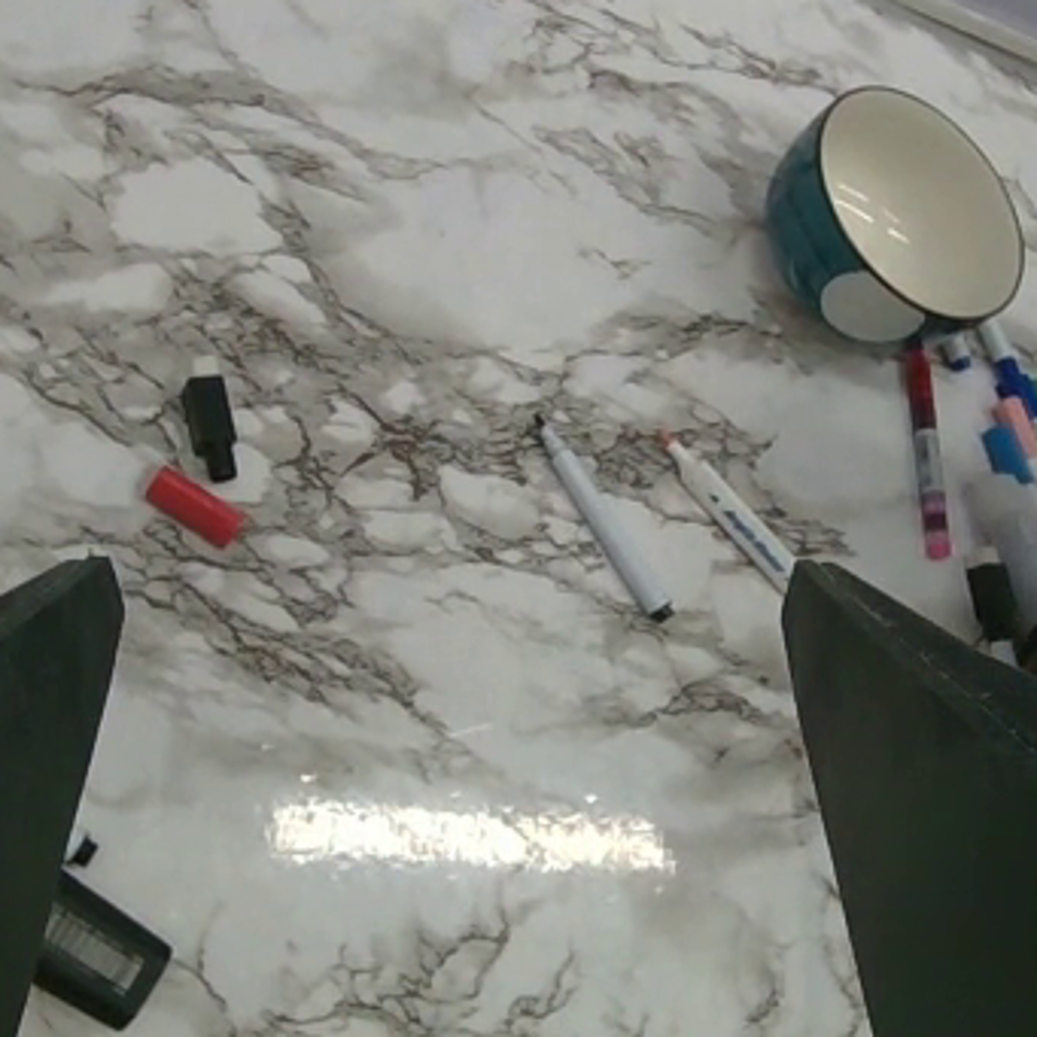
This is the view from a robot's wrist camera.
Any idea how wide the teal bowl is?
10.8 centimetres
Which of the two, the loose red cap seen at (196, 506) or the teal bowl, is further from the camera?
the teal bowl
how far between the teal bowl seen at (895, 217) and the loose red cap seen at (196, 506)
31.4 centimetres
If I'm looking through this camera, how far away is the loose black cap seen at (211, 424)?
37.9 centimetres
